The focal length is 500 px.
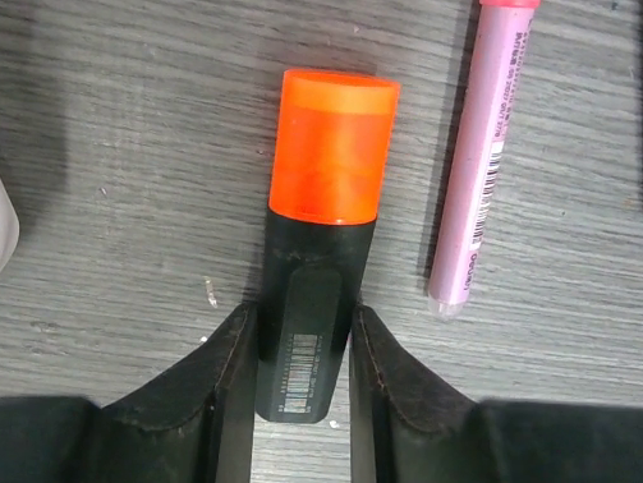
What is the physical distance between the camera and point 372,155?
0.115 m

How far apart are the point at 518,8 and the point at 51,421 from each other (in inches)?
4.47

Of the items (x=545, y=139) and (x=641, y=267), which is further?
(x=641, y=267)

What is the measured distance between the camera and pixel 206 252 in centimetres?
13.9

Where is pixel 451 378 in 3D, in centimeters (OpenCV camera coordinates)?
(4.4, 4.6, 16.8)

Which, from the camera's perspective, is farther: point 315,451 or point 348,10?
point 315,451

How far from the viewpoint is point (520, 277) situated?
15.1 cm

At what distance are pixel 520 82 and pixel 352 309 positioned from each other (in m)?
0.071

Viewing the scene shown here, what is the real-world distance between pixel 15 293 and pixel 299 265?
8.4cm

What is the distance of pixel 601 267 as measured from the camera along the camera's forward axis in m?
0.151

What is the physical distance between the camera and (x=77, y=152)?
4.84 inches

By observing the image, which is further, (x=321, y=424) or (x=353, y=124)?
(x=321, y=424)

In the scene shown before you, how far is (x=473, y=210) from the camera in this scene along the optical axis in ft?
0.419

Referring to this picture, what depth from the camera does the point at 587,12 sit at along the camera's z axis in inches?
4.64

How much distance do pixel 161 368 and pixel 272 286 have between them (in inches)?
2.16

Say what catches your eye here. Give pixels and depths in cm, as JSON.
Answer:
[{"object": "pink pen", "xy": [487, 141], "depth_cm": 12.0}, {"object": "orange cap", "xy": [331, 146], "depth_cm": 11.0}]

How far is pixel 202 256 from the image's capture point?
5.47 inches

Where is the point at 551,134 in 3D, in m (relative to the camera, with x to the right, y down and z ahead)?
(0.059, -0.027, 0.131)
